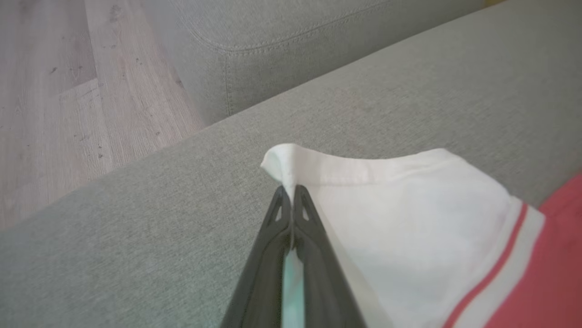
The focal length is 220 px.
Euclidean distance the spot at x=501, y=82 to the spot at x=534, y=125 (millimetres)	45
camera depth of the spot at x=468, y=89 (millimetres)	164
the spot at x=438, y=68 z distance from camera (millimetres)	181
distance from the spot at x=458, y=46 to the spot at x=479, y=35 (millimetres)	34
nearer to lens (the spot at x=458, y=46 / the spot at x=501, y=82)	spot at x=501, y=82
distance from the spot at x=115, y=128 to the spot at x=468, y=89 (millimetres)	783
